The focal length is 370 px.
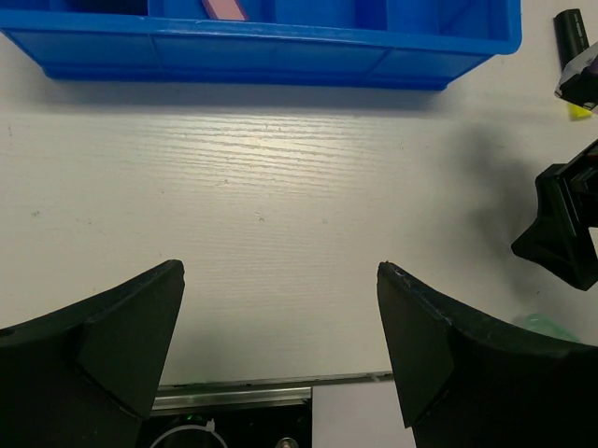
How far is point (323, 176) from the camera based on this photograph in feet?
1.037

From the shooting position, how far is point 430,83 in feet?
1.053

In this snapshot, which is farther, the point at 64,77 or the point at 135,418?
the point at 64,77

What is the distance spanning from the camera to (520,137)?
355 mm

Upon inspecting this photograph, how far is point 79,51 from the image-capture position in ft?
0.784

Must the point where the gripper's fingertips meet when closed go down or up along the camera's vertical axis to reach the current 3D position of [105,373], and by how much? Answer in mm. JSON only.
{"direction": "down", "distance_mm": 19}

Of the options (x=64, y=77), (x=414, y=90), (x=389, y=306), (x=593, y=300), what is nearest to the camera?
(x=389, y=306)

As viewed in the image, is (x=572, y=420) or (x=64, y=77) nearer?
(x=572, y=420)

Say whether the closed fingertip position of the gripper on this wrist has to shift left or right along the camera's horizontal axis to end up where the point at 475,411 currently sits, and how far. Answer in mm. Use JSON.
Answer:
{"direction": "right", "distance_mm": 40}

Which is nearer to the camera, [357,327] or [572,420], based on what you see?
[572,420]

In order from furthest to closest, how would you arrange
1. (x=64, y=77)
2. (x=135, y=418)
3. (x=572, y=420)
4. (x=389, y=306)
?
(x=64, y=77) → (x=389, y=306) → (x=135, y=418) → (x=572, y=420)

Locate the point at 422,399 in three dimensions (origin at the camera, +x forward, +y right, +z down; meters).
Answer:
(0.097, 0.035, 0.046)

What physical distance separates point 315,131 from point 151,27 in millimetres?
149

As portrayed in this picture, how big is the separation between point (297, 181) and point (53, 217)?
0.628 feet

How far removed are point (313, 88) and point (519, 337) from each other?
11.10 inches

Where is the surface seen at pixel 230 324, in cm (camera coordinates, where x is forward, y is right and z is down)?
(30.0, -5.0, 7.9)

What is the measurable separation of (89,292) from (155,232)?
0.220 ft

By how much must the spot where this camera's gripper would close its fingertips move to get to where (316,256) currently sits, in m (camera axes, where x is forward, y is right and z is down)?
(0.165, 0.026, 0.008)

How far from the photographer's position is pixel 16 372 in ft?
0.199

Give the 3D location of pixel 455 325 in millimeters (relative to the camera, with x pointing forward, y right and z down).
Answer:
(82, 37, 22)

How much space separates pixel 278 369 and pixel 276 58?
0.245 metres

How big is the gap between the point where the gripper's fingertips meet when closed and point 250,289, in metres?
0.160

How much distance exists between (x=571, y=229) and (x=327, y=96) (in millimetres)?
211

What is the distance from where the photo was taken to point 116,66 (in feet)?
0.861

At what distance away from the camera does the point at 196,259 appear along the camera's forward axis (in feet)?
0.968

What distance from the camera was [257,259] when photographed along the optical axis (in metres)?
0.304

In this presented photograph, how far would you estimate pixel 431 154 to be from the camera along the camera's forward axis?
336 mm
